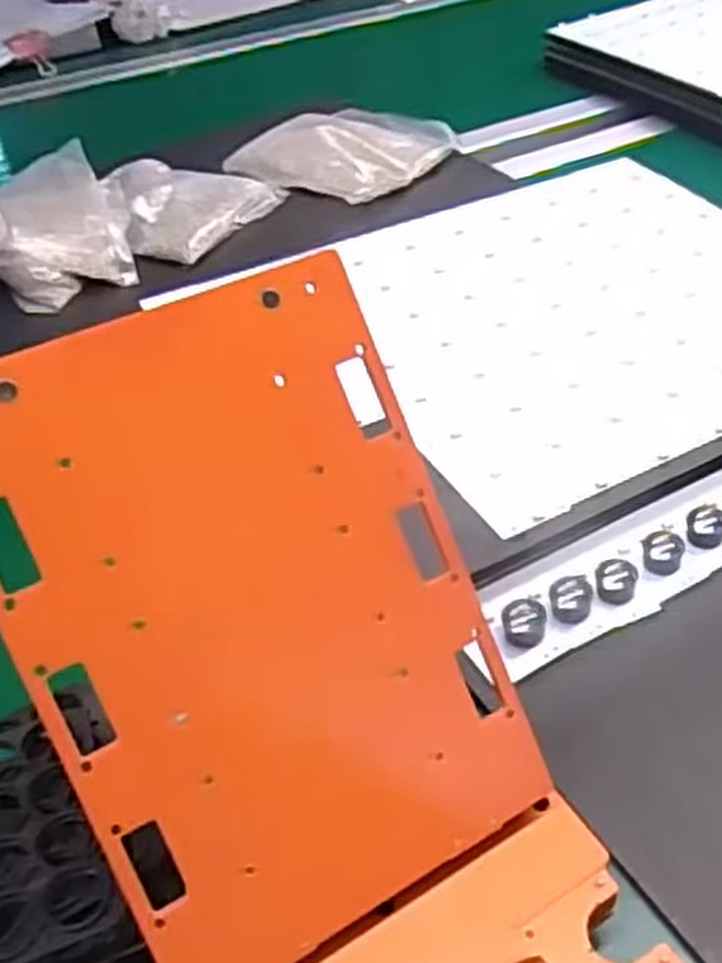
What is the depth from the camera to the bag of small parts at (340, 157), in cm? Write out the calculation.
Edge pixels: (223, 169), (458, 143)
Physical size parallel to the image plane ≈ 22.7 cm
Apparent size = √((458 - 223)² + (169 - 143)²) = 236 px
Focal length ≈ 980 px
Distance = focal length · physical size / apparent size = 980 · 22.7 / 236 = 94.3 cm
